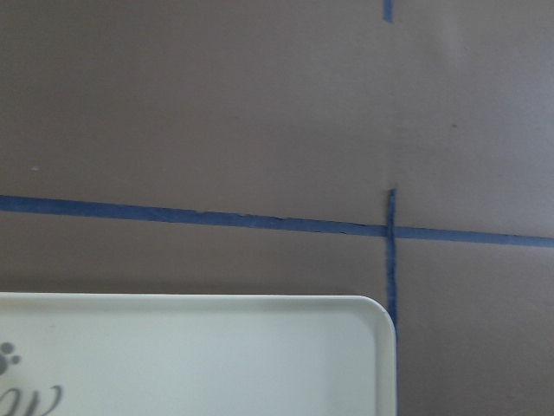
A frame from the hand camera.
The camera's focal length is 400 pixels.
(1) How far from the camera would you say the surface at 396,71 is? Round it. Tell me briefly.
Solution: The distance between the lens and the surface at 396,71 is 38 centimeters.
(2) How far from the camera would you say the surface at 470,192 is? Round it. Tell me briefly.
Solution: The distance between the lens and the surface at 470,192 is 39 centimeters.
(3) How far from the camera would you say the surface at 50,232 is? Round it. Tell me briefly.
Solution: The distance between the lens and the surface at 50,232 is 26 centimeters.
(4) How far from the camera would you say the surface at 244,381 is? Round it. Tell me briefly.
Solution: The distance between the lens and the surface at 244,381 is 28 centimeters.
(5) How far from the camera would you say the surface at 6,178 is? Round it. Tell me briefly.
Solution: The distance between the lens and the surface at 6,178 is 25 centimeters.
